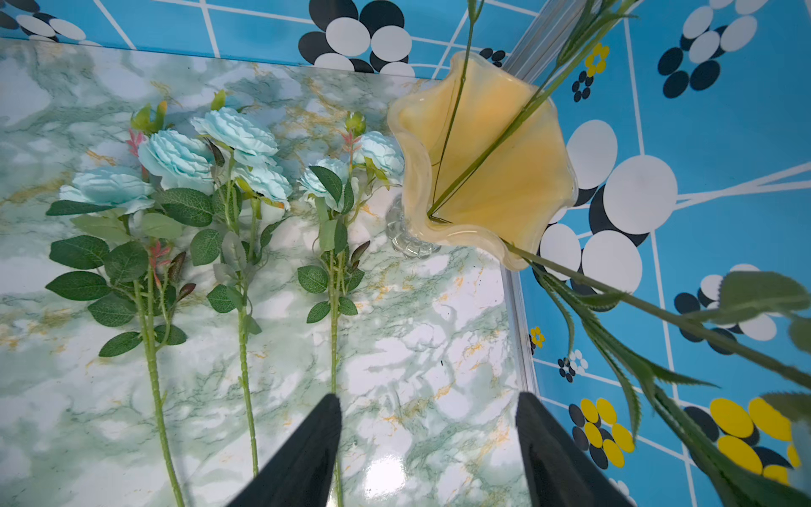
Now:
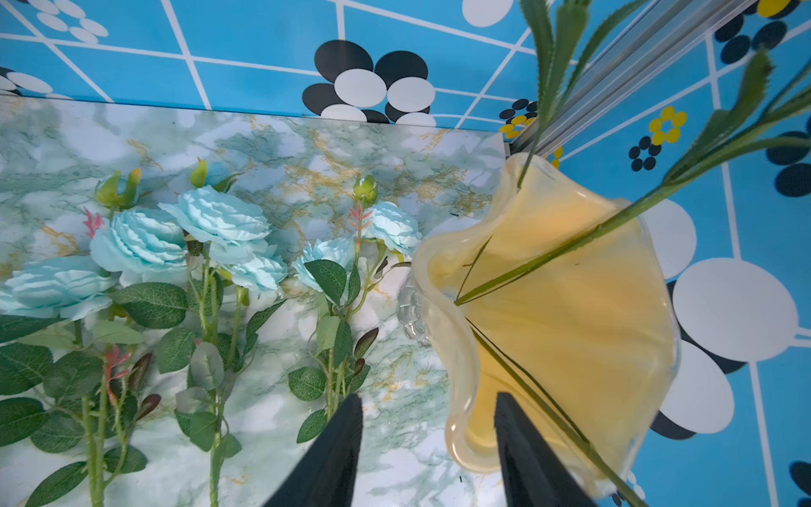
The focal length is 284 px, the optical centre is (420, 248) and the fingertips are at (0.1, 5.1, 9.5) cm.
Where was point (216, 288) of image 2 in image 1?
[237, 197]
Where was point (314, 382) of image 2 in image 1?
[318, 279]
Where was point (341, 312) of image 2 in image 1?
[338, 217]
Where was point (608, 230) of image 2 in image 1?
[530, 112]
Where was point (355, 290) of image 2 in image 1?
[349, 200]
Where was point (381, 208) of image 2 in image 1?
[369, 135]
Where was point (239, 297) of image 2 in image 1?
[253, 212]
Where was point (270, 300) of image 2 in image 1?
[279, 215]
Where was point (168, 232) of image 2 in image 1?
[196, 148]
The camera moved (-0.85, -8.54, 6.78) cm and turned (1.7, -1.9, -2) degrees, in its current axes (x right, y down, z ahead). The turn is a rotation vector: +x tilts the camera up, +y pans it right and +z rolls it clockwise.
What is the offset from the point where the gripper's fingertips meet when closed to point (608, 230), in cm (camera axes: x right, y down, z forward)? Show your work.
Match in image 1: (530, 112)
Lens distortion: small, but non-square pixels can throw off triangulation
Estimated depth ≈ 16.5 cm
Right of the camera = (x − centre x) × depth ÷ focal length = (608 − 420) × 16.5 ÷ 284 = 10.9 cm
Down from the camera = (y − centre y) × depth ÷ focal length = (230 − 248) × 16.5 ÷ 284 = -1.0 cm
Offset = (right, down, depth) − fingertips = (10.9, -1.0, 16.5) − (0.1, 5.1, 9.5) = (10.8, -6.1, 7.0) cm
Would the fingertips close on that exact spot? no
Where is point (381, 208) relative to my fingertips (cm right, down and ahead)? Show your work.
Match in image 1: (369, 135)
Lens distortion: small, but non-square pixels can throw off triangulation
Estimated depth ≈ 29.3 cm
Right of the camera ≈ -4.1 cm
Down from the camera ≈ -3.8 cm
Offset = (right, down, depth) − fingertips = (-4.1, -3.8, 29.3) − (0.1, 5.1, 9.5) = (-4.2, -8.9, 19.8) cm
Would the fingertips close on that exact spot? no
